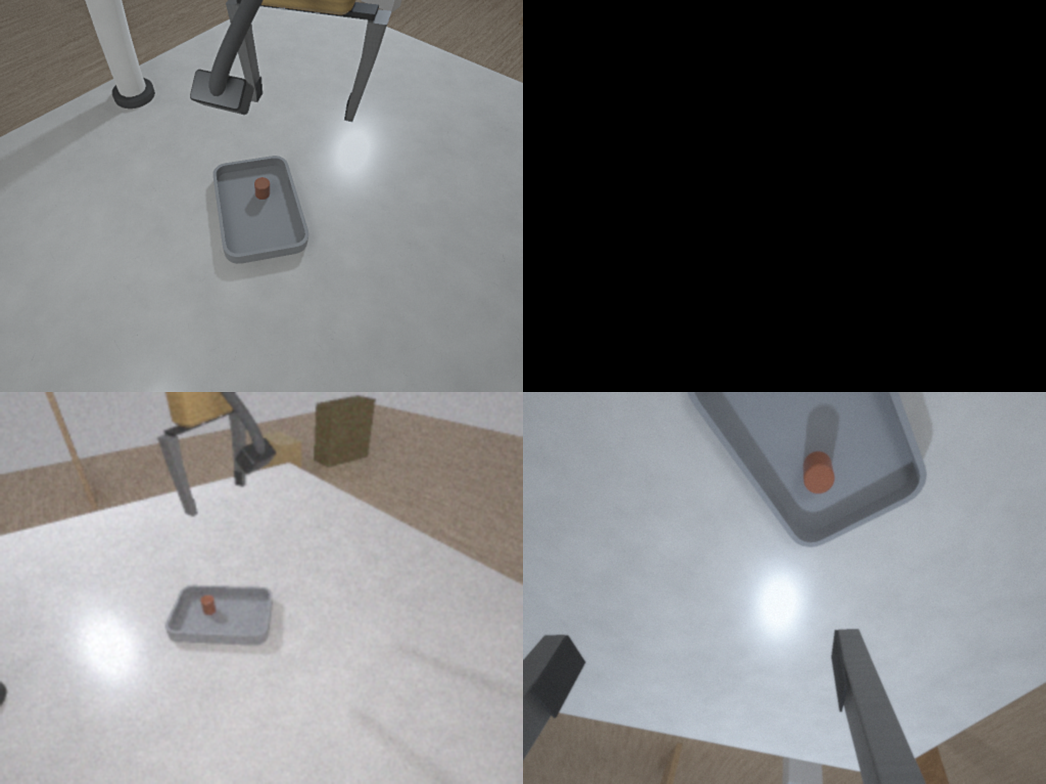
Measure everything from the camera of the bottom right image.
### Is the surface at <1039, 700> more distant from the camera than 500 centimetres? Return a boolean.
False

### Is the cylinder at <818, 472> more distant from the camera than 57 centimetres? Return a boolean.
False

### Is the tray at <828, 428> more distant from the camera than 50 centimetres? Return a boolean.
False

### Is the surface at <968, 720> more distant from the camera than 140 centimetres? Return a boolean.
False

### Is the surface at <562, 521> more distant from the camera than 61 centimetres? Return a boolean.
False

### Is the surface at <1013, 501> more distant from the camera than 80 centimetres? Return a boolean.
False

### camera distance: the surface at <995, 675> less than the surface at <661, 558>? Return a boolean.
False

